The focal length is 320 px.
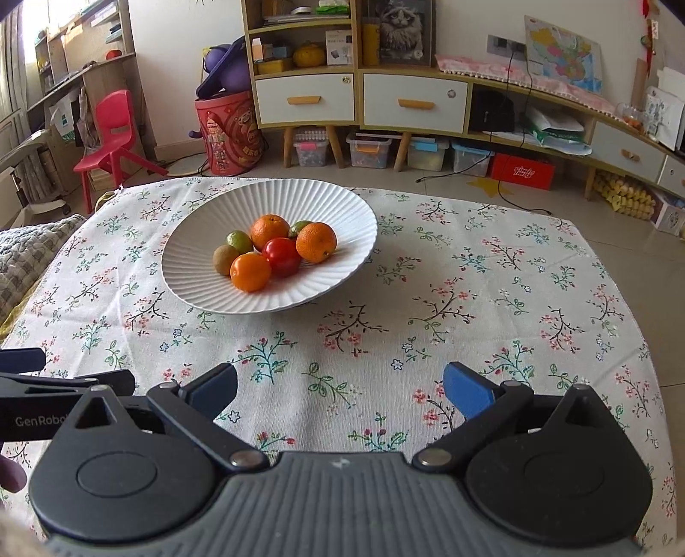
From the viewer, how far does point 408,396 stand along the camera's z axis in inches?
8.63

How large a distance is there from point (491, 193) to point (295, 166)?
793 millimetres

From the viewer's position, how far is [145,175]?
1.34 m

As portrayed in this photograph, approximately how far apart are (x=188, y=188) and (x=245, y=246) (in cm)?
23.2

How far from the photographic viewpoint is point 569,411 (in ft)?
0.21

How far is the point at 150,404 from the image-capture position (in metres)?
0.07

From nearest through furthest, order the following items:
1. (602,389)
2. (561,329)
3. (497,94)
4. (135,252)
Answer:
(602,389) → (561,329) → (135,252) → (497,94)

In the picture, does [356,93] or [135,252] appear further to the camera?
[356,93]

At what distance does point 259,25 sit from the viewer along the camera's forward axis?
2.775ft

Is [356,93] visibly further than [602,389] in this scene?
Yes

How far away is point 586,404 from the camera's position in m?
0.07

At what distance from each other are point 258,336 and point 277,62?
1113mm

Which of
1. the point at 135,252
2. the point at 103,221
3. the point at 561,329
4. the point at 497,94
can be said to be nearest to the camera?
the point at 561,329

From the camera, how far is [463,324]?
0.865 feet

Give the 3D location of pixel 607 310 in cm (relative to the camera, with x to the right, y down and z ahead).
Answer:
(30.0, 2.1, 26.3)

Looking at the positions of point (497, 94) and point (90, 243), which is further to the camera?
point (497, 94)

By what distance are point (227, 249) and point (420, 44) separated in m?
1.24

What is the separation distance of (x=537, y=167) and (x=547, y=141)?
0.15m

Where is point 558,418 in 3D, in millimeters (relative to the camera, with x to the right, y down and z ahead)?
(54, 32, 61)

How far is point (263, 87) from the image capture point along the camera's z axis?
0.97 metres

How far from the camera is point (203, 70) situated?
3.381ft

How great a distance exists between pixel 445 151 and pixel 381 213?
97.6 cm

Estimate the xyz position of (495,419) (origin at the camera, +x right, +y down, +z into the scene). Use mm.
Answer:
(39, 32, 68)
